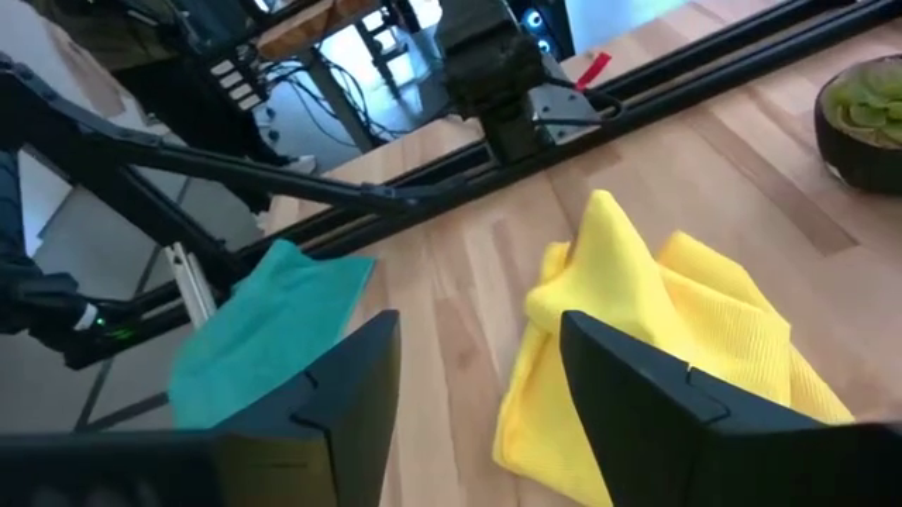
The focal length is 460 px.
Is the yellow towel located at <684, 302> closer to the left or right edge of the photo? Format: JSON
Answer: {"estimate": "right"}
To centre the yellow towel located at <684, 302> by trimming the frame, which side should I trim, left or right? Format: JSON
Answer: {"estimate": "left"}
